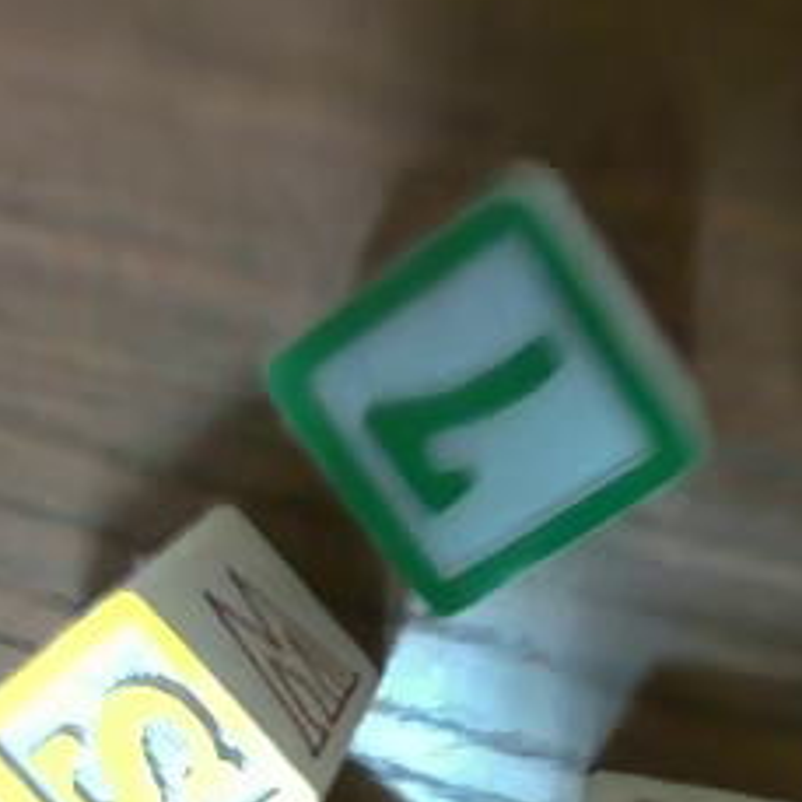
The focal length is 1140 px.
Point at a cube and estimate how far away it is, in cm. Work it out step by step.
Pixel: (488, 404)
Edge pixels: (398, 264), (582, 533)
Apparent size = √((582 − 398)² + (533 − 264)²) = 326 px
Physical size ≈ 2.9 cm
Distance = focal length × physical size / apparent size = 1140 × 2.9 / 326 = 10.1 cm
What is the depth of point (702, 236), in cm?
12.3
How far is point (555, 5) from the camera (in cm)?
11.7
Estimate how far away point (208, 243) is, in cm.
12.9
